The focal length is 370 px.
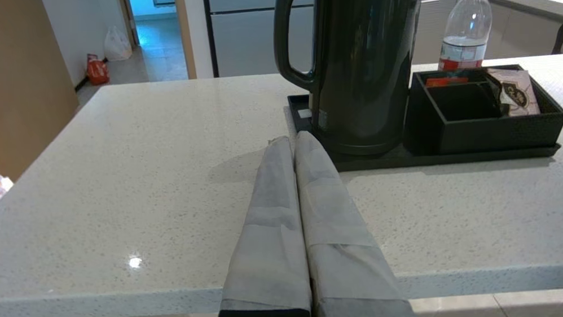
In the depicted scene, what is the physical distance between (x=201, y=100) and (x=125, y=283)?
1.548 feet

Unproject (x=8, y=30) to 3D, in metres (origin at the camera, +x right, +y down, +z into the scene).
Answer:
(-1.698, -0.800, 2.218)

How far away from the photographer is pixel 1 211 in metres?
0.48

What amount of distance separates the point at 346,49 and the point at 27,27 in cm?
276.8

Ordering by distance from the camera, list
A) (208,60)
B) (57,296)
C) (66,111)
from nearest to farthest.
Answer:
(57,296) < (208,60) < (66,111)

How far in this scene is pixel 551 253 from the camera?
0.40 metres

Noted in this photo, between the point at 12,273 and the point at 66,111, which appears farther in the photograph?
the point at 66,111

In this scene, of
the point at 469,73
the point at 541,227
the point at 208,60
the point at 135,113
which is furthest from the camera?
the point at 208,60

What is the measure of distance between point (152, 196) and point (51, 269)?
0.479 ft

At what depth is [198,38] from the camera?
2070mm

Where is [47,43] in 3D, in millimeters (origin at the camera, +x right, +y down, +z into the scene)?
(-1753, -860, 2685)

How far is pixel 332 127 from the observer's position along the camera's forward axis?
559 millimetres

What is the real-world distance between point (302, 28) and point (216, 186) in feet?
5.62

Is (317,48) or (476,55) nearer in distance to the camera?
(317,48)

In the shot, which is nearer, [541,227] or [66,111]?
[541,227]

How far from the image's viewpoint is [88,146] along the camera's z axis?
0.61 metres

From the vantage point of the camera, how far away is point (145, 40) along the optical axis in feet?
16.79

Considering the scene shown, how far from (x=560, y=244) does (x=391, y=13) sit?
1.044ft

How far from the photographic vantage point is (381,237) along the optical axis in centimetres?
42.1

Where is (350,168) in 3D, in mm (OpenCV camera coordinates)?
(97, 14, 529)

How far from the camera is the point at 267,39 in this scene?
2034mm

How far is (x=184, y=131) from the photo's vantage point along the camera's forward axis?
654 millimetres

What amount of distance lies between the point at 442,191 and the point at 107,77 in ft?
13.19
